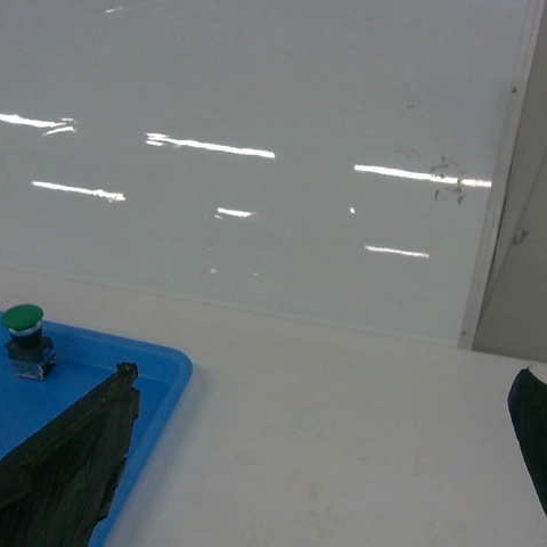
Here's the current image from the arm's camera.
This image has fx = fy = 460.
In this image, is the green button @ (21, 318) less than 70 centimetres from the tips of the fingers?
Answer:
Yep
